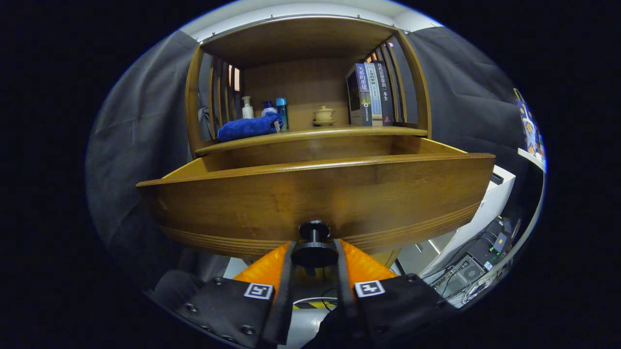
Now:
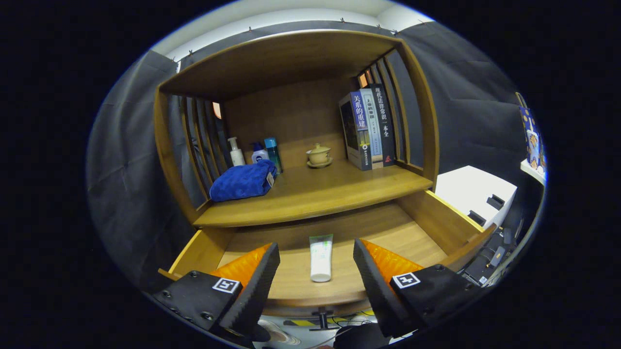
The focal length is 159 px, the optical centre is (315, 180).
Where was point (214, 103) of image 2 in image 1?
[236, 69]
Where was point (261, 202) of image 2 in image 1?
[266, 136]
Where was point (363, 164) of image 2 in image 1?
[364, 120]
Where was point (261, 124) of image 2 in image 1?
[274, 89]
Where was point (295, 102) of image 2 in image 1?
[308, 73]
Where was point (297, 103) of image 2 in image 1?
[309, 74]
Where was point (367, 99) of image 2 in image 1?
[370, 70]
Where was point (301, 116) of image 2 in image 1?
[312, 84]
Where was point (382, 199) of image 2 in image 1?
[378, 133]
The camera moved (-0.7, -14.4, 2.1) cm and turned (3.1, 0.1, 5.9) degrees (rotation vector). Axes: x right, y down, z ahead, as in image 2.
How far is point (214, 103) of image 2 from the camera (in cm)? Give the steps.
In image 1: (236, 69)
Lens distortion: too large to triangulate
Estimated depth: about 43.8 cm
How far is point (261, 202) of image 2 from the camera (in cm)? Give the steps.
In image 1: (266, 136)
Lens distortion: too large to triangulate
Estimated depth: about 33.4 cm
